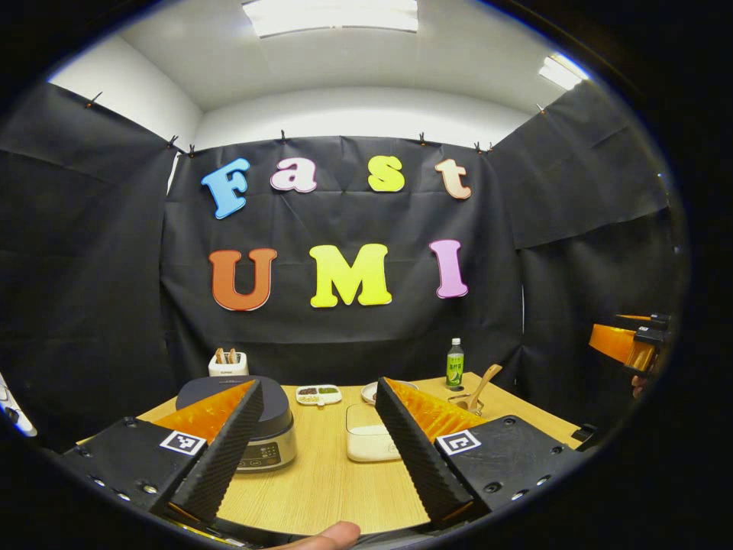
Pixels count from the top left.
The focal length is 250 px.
I need to know which of point (311,265) and the rice cooker at (268,428) is farther from the camera. Answer: point (311,265)
How much distance lies between point (168,160) and the rice cooker at (268,428), point to point (cm)? Round it. Answer: 138 centimetres
What's the camera depth reading for point (168,160) (cm)? Round it. Answer: 81 centimetres
Is the distance from the camera to point (486,304) smaller than the distance from the camera to point (154,276)? Answer yes or no. Answer: no
Along the viewing direction, how far away is point (142,372) (cm)? Round it. Answer: 61 centimetres
Point (123,331) closer than point (198,205)? Answer yes or no. Answer: yes
